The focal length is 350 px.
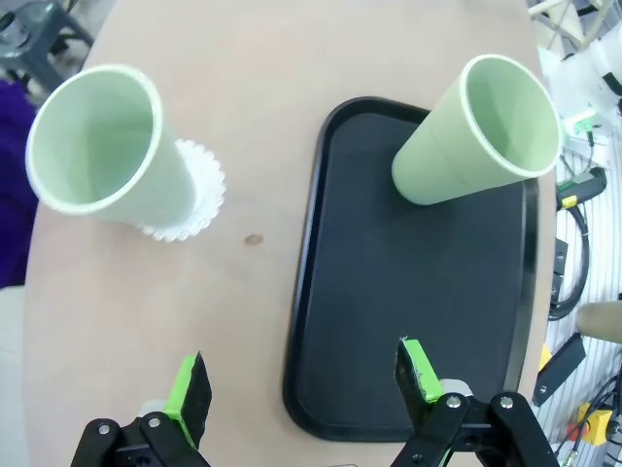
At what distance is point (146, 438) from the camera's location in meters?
0.081

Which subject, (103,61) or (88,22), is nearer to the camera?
(103,61)

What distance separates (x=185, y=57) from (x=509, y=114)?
31.9cm

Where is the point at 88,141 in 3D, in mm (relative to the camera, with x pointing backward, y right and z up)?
(-206, -151, 68)

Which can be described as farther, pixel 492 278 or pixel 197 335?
pixel 492 278

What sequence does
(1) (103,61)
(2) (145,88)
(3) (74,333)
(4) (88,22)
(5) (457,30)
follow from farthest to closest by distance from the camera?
1. (4) (88,22)
2. (5) (457,30)
3. (1) (103,61)
4. (3) (74,333)
5. (2) (145,88)

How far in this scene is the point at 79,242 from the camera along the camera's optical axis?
0.295 m

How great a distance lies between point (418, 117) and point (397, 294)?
18.5 centimetres

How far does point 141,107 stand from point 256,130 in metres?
0.145

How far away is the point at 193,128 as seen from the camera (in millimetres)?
321

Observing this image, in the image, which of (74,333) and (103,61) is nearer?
(74,333)

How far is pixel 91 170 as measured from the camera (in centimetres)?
22.4

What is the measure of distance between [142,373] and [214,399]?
0.239 ft

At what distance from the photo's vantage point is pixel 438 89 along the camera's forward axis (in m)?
0.363

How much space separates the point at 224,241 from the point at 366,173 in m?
0.150

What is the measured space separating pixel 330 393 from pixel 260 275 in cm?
12.9

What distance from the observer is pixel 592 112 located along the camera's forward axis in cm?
47.1

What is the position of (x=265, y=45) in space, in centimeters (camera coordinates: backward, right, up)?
(-34.1, -4.4, 21.0)

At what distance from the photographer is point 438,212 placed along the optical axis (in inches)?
13.45

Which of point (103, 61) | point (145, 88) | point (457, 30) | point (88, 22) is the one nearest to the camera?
point (145, 88)

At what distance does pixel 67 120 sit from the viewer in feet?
0.569

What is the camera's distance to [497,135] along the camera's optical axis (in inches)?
10.16

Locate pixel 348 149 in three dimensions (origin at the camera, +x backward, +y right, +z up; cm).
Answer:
(-33.6, 4.1, 8.8)
